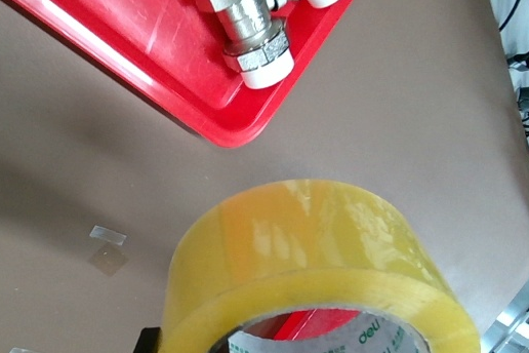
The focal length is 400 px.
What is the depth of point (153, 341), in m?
0.149
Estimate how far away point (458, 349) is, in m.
0.123
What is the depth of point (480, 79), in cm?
52.4
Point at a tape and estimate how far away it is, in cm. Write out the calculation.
Location: (304, 244)
Endpoints: (165, 306), (463, 309)
Apparent size = sqrt((463 - 165)^2 + (309 - 306)^2) = 298 px
True size ≈ 9.2 cm
Distance = focal length * true size / apparent size = 400 * 9.2 / 298 = 12.3 cm
